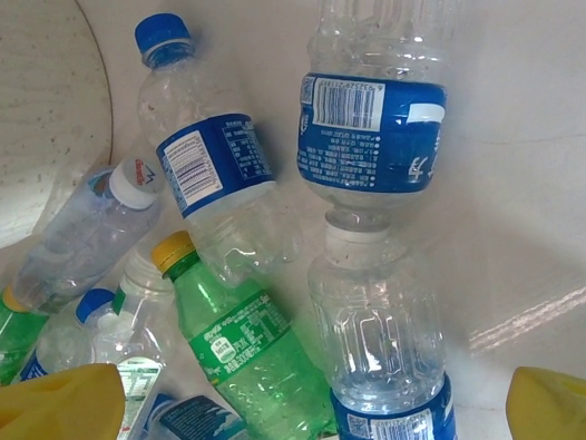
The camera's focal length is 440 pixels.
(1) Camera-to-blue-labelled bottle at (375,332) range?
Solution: 20.0 centimetres
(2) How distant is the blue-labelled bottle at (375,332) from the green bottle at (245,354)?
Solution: 8.6 centimetres
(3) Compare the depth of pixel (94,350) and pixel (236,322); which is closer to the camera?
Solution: pixel (236,322)
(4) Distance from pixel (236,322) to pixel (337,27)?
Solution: 16.6 centimetres
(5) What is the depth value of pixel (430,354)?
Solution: 21.0 centimetres
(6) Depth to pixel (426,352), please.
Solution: 20.9 centimetres
